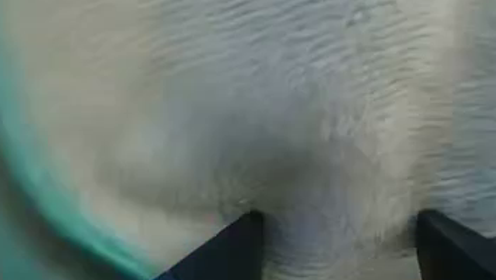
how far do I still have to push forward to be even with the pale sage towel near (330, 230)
0.008 m.
